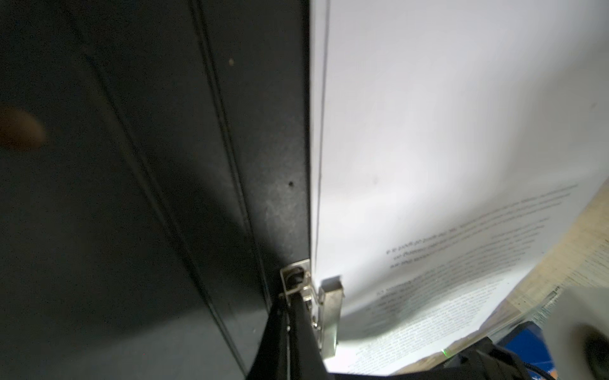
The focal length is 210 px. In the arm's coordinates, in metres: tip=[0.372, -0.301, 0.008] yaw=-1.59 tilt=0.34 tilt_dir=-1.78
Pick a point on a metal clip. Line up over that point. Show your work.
Metal clip: at (329, 316)
Spot straight below the gripper: (289, 295)
Offset right in the picture ≈ 0.019 m
Offset up in the picture ≈ -0.017 m
Picture right, in the arm's axes = (cos(yaw), sin(yaw)) = (cos(-1.59), sin(-1.59)) = (-0.019, -1.000)
Picture up, in the arm's axes = (-sin(yaw), cos(yaw)) = (1.000, -0.019)
Move = offset right × picture right + offset up × picture up = 0.019 × (-0.019, -1.000) + (-0.017) × (1.000, -0.019) = (-0.017, -0.019) m
Goal = tip + move = (0.372, -0.301) + (-0.017, -0.019) = (0.355, -0.320) m
Length of the move = √((-0.017)² + (-0.019)²) = 0.025 m
Lined up to begin with (within 0.02 m)? 0.025 ≥ 0.02, so no
